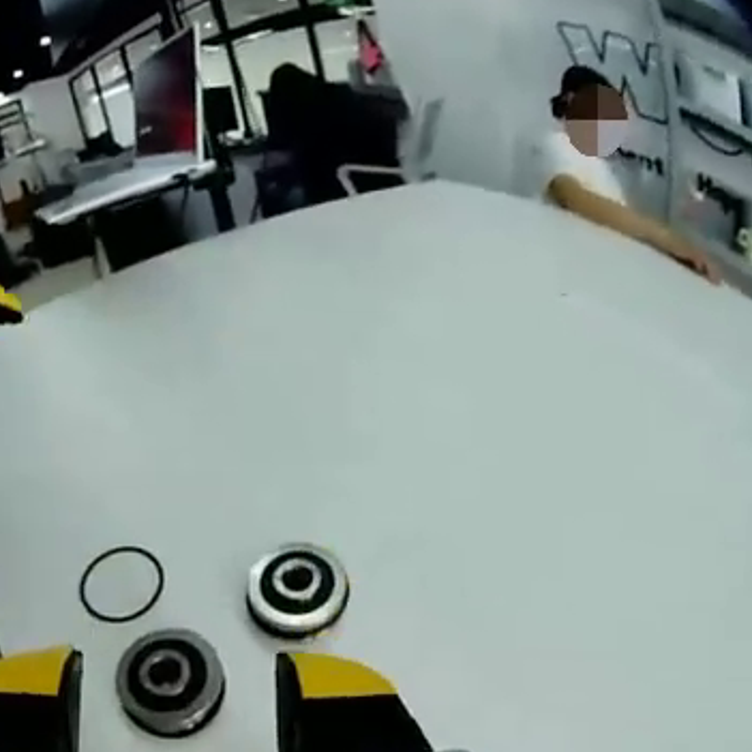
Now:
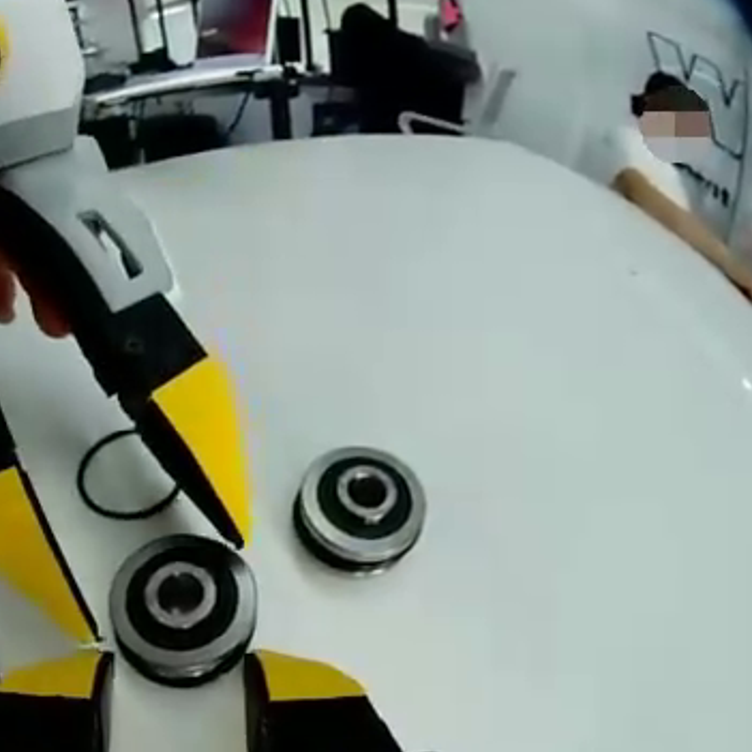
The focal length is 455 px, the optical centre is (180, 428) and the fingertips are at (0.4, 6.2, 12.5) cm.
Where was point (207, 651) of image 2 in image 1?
[192, 709]
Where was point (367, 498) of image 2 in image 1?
[298, 583]
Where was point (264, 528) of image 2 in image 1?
[227, 613]
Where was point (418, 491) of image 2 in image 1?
[341, 571]
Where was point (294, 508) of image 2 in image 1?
[246, 598]
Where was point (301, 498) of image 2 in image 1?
[249, 590]
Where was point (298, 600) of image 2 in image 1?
[261, 664]
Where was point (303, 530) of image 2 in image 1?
[254, 614]
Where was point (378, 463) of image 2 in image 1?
[306, 555]
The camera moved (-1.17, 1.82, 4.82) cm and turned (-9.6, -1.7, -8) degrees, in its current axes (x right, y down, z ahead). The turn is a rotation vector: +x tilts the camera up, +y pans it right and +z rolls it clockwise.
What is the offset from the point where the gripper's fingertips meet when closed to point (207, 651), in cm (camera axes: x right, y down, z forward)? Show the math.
In image 1: (192, 709)
Lens distortion: too large to triangulate
Estimated depth: about 10.8 cm
Right of the camera: about 0.7 cm
Down from the camera: about 5.8 cm
From the fingertips = (right, down, depth) - fingertips = (0.7, 5.8, 10.8) - (0.4, 6.2, 12.5) = (0.3, -0.4, -1.7) cm
If I closed now, would that point be between the fingertips? yes
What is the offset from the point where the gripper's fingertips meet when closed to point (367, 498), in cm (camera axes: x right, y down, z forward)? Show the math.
In image 1: (298, 583)
Lens distortion: small
With the camera's turn undone = (298, 583) rotated by (9.6, 1.7, 8) degrees = (290, 518)
Shift in x = 290 - 367 = -77 px
Pixels from centre = 290 - 180 = 110 px
Depth = (focal length * move right - pixels from centre * move ahead) / shift = (455 * (-1.17) - 110 * 4.82) / (-77) = (-532.35 - 530.2) / (-77) = -1062.55 / (-77) = 13.8 cm
Right of the camera: about 6.1 cm
Down from the camera: about 2.3 cm
From the fingertips = (right, down, depth) - fingertips = (6.1, 2.3, 13.8) - (0.4, 6.2, 12.5) = (5.7, -3.9, 1.3) cm
If I closed now, would that point be between the fingertips? no
